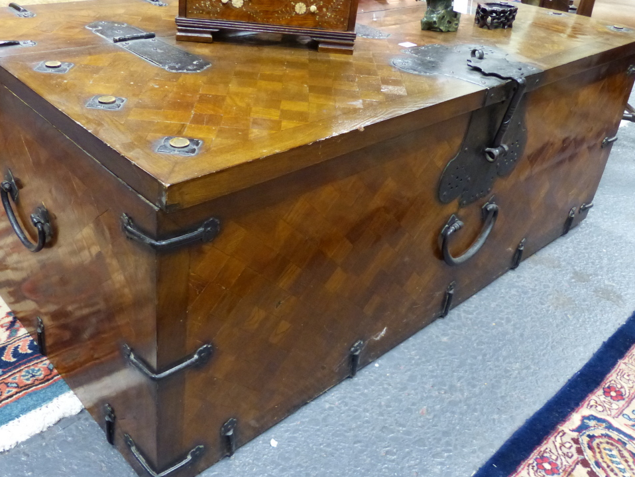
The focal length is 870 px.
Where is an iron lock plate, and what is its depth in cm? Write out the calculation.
Position in the image: (487, 121)
Edges: (471, 44), (488, 191)
Size in pixels = √((488 − 471)² + (191 − 44)²) = 148 px
True size ≈ 26.0 cm
Depth = focal length × true size ÷ size in pixels = 870 × 26.0 ÷ 148 = 152.8 cm
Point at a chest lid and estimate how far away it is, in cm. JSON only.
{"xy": [249, 85], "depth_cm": 136.5}
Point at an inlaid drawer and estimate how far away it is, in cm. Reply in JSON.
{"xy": [268, 3], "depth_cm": 150.9}
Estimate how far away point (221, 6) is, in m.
1.507
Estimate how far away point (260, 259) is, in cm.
125.6
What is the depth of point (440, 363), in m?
1.622
